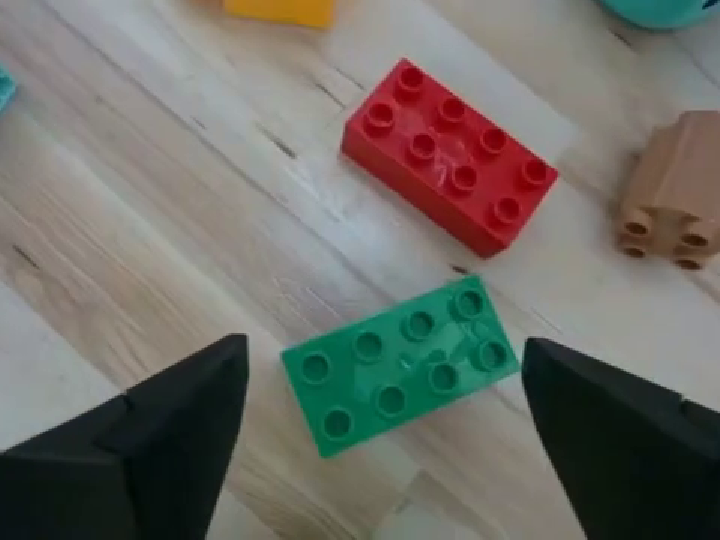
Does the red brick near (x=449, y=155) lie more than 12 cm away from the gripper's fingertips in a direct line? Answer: no
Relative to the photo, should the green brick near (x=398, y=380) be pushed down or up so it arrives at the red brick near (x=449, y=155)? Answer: up
